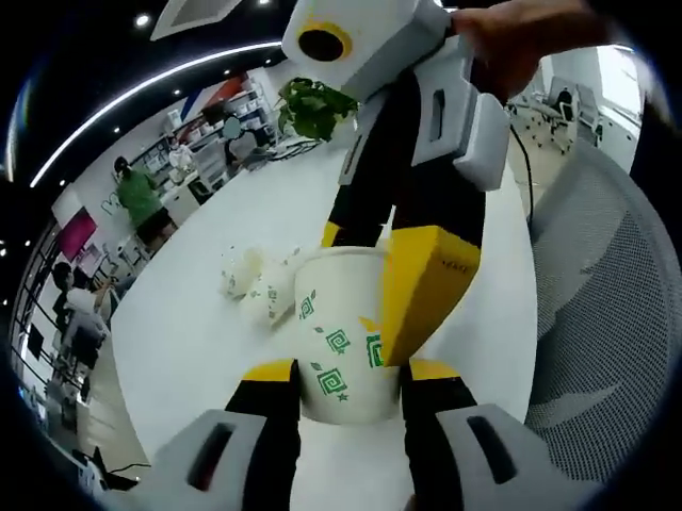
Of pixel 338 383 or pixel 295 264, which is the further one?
pixel 295 264

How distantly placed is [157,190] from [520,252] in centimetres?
511.7

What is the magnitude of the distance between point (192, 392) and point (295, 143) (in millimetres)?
1176

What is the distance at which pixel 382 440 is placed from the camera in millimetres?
165

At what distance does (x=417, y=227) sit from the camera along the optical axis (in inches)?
2.70

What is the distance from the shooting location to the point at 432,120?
63 millimetres

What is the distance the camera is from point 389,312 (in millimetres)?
81

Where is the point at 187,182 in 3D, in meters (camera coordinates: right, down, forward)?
(-1.948, -0.908, 2.149)

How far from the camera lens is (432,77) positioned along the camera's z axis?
6.4cm

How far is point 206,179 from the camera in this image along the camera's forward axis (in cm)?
230.2

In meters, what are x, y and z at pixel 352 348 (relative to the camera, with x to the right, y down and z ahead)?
(0.002, 0.039, 0.092)

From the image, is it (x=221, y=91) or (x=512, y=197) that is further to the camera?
(x=221, y=91)

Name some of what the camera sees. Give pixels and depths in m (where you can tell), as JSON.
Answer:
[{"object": "white table", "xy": [180, 341], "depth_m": 0.337}, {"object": "potted plant", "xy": [315, 106], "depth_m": 0.614}, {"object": "white paper cup", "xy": [341, 320], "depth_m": 0.097}, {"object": "grey mesh chair", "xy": [606, 320]}]

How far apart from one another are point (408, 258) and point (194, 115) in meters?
5.933

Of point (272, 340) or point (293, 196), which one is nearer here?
point (272, 340)

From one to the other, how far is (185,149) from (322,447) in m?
4.329

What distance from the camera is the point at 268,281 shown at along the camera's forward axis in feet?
0.932

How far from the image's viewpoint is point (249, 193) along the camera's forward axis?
75.4 centimetres
